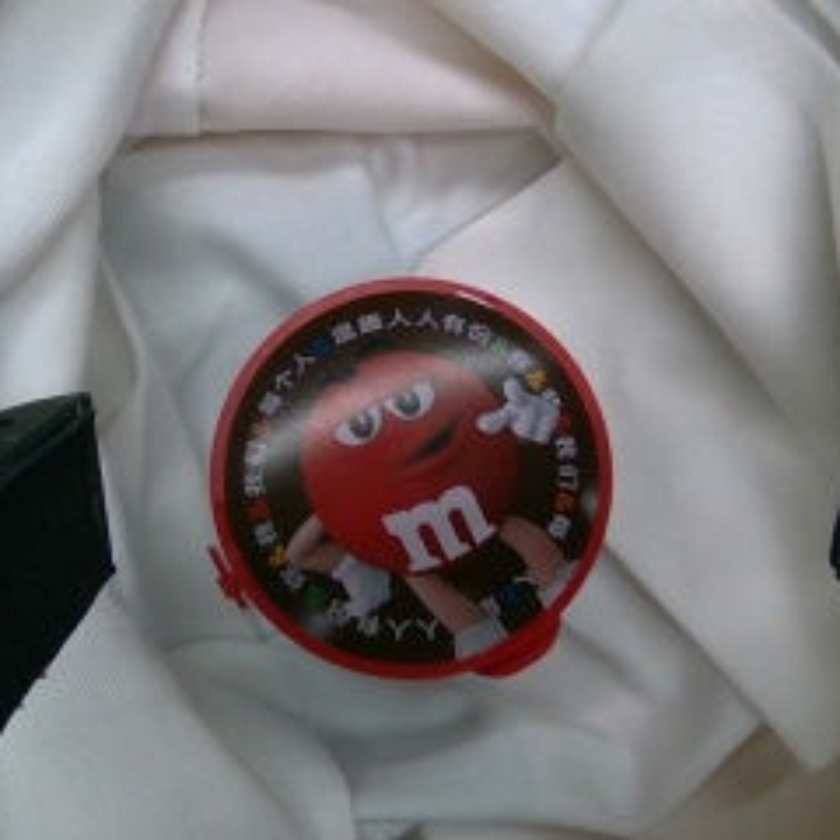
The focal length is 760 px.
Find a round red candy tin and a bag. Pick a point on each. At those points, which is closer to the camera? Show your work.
Round red candy tin: pixel (411, 470), depth ≈ 11.9 cm
Bag: pixel (36, 194), depth ≈ 15.4 cm
Depths: 11.9 < 15.4
Answer: round red candy tin
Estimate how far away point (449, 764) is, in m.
0.16
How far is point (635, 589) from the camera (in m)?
0.19
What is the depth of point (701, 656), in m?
0.17
